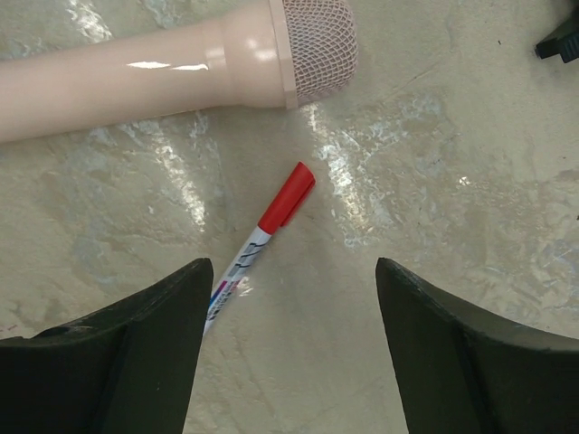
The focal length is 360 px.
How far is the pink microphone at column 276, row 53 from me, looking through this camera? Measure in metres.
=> 0.138 m.
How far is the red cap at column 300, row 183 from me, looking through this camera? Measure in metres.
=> 0.190 m.
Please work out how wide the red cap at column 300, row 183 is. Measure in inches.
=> 0.6 in.
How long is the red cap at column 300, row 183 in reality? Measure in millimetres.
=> 40 mm.
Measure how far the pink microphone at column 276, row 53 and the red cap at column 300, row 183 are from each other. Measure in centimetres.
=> 7.0 cm.
